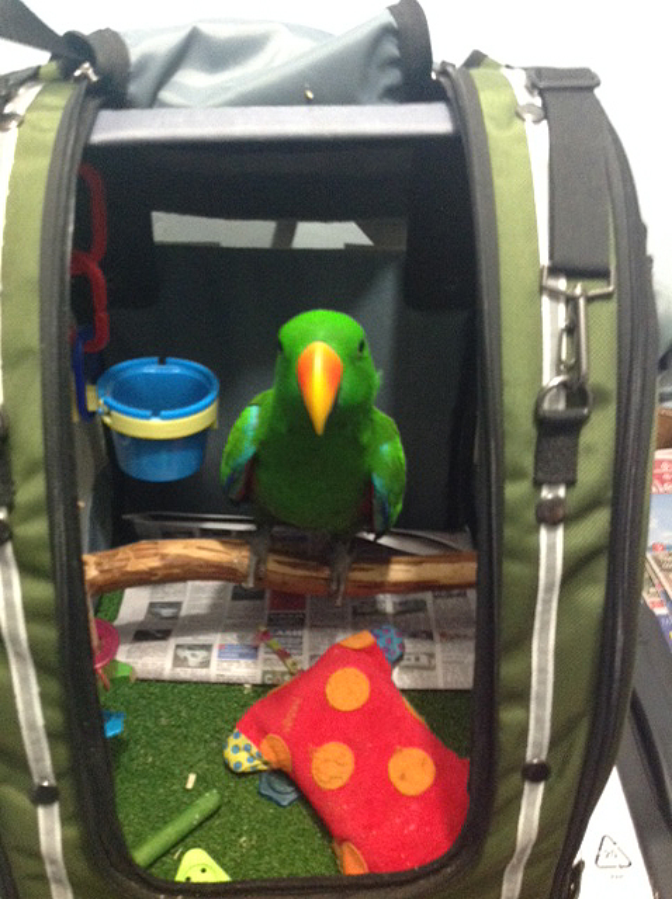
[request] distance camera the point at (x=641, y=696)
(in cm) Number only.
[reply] 84.2
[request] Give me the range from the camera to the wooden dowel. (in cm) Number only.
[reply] 83.8
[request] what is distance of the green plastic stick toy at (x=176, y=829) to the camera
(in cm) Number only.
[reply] 77.5
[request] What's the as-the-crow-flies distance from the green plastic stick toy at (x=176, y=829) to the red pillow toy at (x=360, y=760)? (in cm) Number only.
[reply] 13.0
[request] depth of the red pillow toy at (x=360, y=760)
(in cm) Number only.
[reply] 79.8
